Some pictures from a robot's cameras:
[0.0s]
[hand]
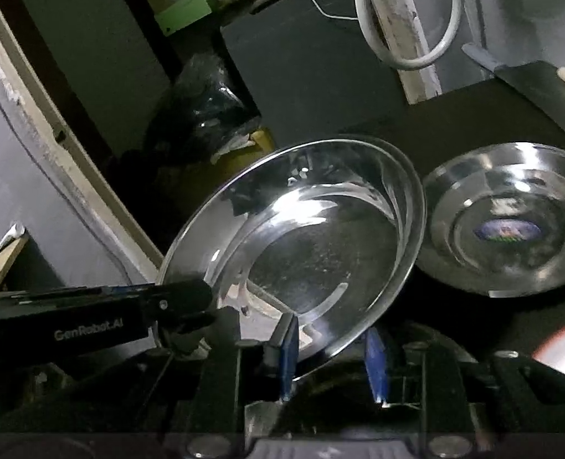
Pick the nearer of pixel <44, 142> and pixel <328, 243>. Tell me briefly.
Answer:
Pixel <328, 243>, by the look of it.
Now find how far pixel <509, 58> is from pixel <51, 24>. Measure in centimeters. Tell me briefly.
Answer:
Estimated: 147.1 cm.
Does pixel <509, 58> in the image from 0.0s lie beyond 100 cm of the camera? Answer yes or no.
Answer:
no
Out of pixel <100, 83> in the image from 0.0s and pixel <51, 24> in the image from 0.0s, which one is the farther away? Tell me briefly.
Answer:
Looks like pixel <100, 83> in the image from 0.0s.
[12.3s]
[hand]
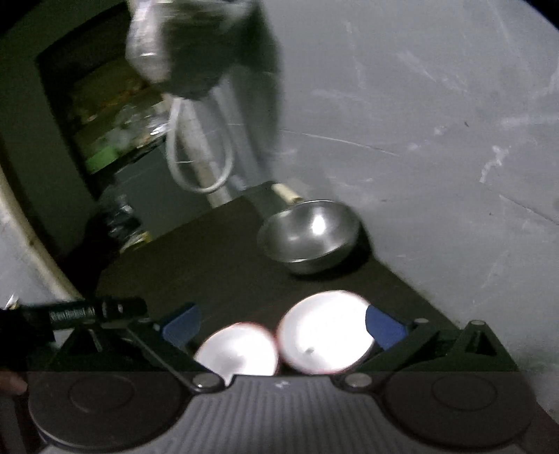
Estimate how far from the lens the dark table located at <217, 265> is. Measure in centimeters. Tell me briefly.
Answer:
Close to 39.4 cm.
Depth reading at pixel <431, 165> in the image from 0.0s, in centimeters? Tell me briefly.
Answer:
Close to 36.4 cm.
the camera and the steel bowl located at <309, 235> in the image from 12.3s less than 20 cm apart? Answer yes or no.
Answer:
no
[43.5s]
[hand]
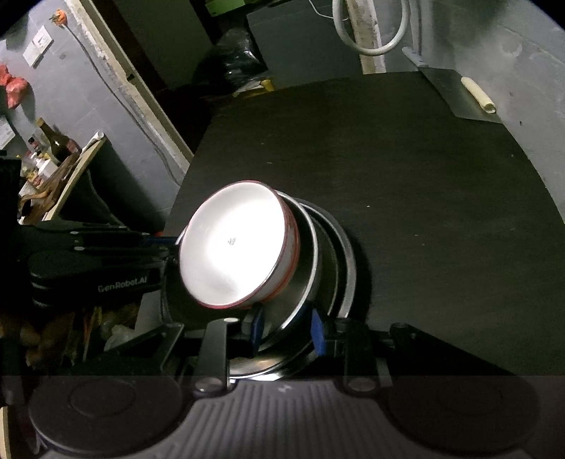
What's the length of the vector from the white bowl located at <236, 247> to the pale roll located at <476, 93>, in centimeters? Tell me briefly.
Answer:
About 40.0 cm apart.
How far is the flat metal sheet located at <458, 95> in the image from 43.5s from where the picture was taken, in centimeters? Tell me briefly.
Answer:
28.9 cm from the camera.
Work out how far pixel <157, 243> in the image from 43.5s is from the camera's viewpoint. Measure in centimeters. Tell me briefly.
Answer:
Looks like 18.0 cm.
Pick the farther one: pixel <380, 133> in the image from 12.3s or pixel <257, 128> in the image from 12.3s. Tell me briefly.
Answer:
Pixel <257, 128> in the image from 12.3s lies farther out.
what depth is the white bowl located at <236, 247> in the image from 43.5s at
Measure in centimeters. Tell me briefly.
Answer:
16.7 cm from the camera.
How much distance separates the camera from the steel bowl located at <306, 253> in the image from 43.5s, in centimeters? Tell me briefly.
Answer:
Its depth is about 15.0 cm.
